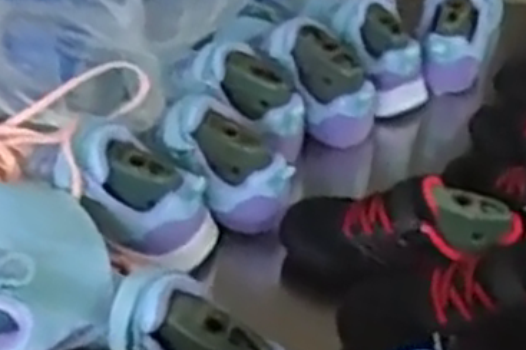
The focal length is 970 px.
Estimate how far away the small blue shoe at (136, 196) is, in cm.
66.7
